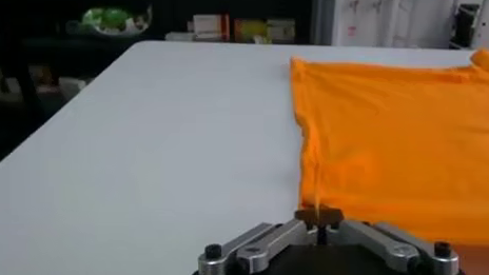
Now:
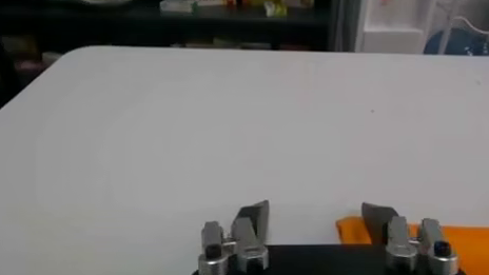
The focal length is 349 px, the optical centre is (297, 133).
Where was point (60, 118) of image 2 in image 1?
[141, 71]
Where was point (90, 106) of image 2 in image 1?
[157, 66]
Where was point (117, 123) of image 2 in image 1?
[175, 73]
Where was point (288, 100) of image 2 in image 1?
[271, 65]
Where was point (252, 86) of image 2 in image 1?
[250, 59]
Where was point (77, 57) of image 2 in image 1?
[140, 46]
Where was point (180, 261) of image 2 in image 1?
[220, 115]
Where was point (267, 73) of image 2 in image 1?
[259, 54]
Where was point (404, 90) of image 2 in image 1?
[340, 61]
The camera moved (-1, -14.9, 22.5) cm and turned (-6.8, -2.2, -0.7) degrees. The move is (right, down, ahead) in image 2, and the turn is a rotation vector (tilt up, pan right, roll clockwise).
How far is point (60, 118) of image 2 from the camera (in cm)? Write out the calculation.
In image 1: (141, 71)
Lens distortion: small
Corrected for the turn = (141, 71) rotated by (6.8, 2.2, 0.7) degrees = (154, 27)
Disparity in x = 154 - 60 = 94 px
Pixels from centre = 154 - 297 = -143 px
Depth = (focal length * move right - pixels from centre * move ahead) / disparity = (349 * (-1) - (-143) * 22.5) / 94 = (-349 - (-3217.5)) / 94 = 2868.5 / 94 = 30.5 cm
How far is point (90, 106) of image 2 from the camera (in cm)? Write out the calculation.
In image 1: (157, 66)
Lens distortion: small
Corrected for the turn = (157, 66) rotated by (6.8, 2.2, 0.7) degrees = (169, 21)
Disparity in y = 21 - 106 = -85 px
Pixels from centre = 21 - 133 = -112 px
Depth = (focal length * move down - pixels from centre * move ahead) / disparity = (349 * (-14.9) - (-112) * 22.5) / (-85) = (-5200.1 - (-2520)) / (-85) = -2680.1 / (-85) = 31.5 cm
